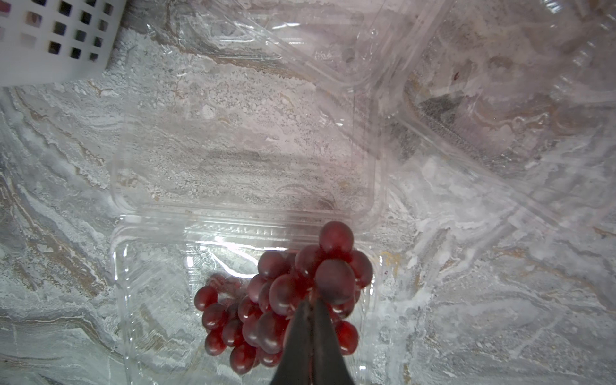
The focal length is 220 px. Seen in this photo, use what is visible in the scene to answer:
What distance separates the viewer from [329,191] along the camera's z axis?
0.18m

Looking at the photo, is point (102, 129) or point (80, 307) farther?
point (80, 307)

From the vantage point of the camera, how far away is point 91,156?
0.18m

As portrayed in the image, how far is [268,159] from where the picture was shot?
0.573 feet

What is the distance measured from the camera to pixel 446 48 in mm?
151

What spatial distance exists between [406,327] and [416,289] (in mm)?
37

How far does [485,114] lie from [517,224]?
8.6cm

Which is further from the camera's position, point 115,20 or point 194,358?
point 194,358

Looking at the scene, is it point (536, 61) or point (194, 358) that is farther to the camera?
point (194, 358)

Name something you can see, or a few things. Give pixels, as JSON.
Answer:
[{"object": "open clear container", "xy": [149, 300]}]

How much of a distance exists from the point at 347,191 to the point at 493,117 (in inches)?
4.55

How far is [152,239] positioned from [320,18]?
0.22m

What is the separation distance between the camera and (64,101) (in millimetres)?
177

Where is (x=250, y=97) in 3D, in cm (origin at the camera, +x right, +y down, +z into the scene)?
(-4.4, -6.6, 16.6)

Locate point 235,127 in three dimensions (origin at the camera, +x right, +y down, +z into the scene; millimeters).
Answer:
(-57, -46, 171)

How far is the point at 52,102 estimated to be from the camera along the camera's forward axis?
0.583 ft

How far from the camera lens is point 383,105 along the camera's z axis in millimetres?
161

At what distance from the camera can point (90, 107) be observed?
0.18 meters
